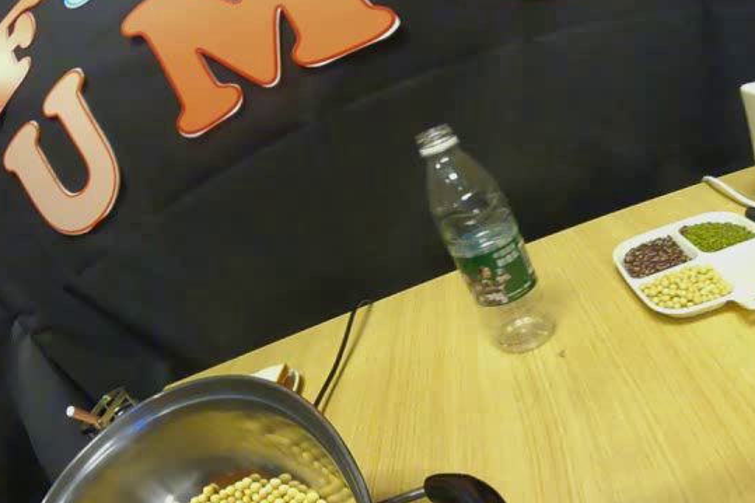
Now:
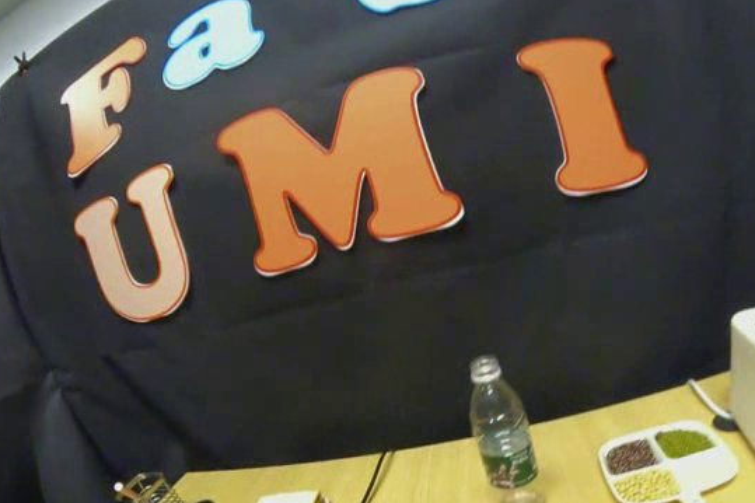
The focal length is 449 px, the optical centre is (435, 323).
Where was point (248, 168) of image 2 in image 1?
[156, 41]
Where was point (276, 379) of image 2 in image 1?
[230, 252]
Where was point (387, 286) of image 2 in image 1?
[328, 114]
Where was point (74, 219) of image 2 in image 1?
[2, 157]
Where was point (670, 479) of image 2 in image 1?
[714, 276]
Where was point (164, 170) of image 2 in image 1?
[74, 74]
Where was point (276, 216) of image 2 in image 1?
[193, 75]
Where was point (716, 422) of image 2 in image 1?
[751, 214]
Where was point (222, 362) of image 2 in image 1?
[170, 249]
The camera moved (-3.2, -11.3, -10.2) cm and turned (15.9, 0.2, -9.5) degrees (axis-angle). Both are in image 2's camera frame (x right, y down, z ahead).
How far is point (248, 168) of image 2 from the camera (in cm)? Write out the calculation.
Same point in image 1: (156, 41)
Lens distortion: too large to triangulate
Depth by eye ≈ 67.3 cm
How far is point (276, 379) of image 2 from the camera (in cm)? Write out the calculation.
Same point in image 1: (230, 252)
Lens distortion: too large to triangulate
Depth by eye ≈ 78.2 cm
